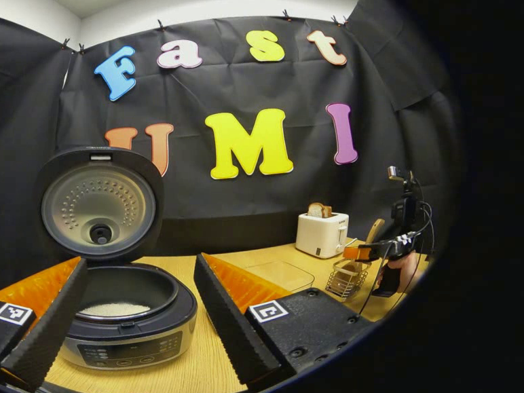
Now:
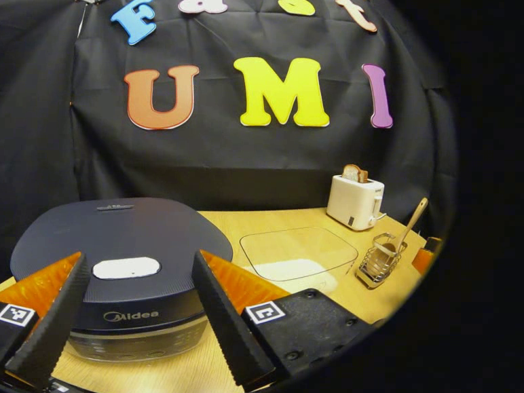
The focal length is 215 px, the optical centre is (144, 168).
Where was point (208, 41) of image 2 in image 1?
[182, 97]
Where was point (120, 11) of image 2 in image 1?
[103, 64]
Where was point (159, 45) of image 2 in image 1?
[138, 102]
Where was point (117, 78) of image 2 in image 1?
[98, 134]
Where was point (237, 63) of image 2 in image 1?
[208, 120]
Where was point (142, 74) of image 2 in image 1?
[121, 131]
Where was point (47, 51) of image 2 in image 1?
[34, 103]
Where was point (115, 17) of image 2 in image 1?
[98, 70]
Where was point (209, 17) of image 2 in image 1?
[184, 73]
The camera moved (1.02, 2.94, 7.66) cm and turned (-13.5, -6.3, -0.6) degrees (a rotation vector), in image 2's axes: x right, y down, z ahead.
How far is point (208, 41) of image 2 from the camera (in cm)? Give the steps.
Same point in image 1: (182, 97)
Lens distortion: too large to triangulate
Estimated depth ≈ 66.6 cm
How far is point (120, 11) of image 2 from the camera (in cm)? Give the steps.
Same point in image 1: (103, 64)
Lens distortion: too large to triangulate
Estimated depth ≈ 79.0 cm
